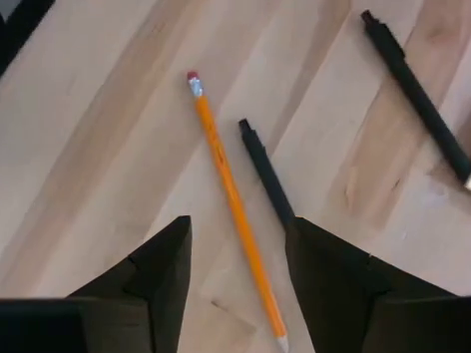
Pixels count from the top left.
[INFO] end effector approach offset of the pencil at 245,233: 8.3 cm.
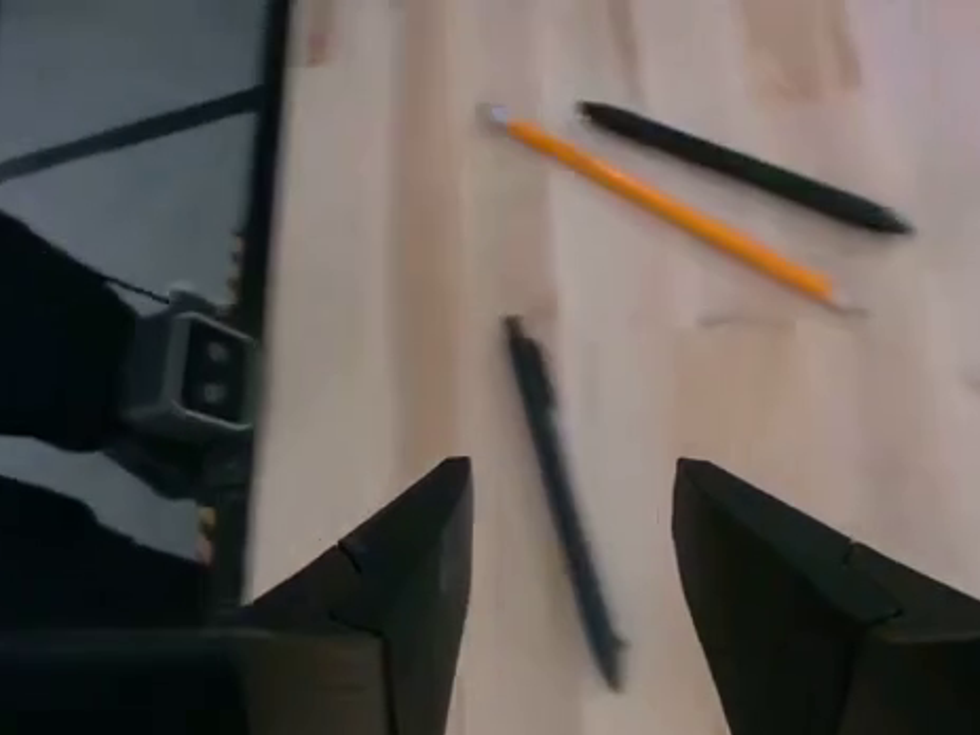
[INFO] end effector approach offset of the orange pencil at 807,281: 15.4 cm.
